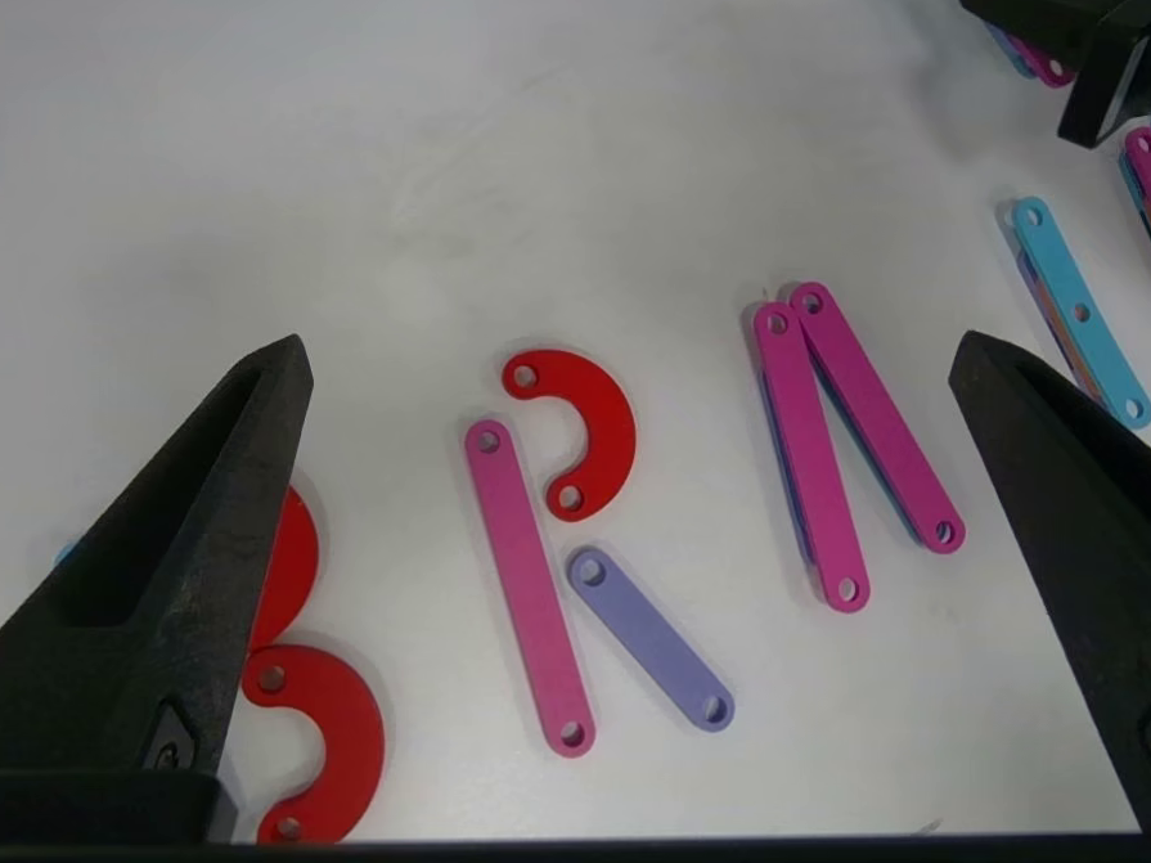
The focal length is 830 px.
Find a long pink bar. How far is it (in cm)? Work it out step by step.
Pixel: (853, 378)
Edge pixels: (800, 287), (952, 551)
Size in pixels = √((952 − 800)² + (551 − 287)²) = 305 px
Physical size ≈ 12.9 cm
Distance = focal length × physical size / size in pixels = 830 × 12.9 / 305 = 35.1 cm
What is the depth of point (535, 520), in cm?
31.4
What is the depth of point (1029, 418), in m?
0.104
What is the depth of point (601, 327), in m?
0.342
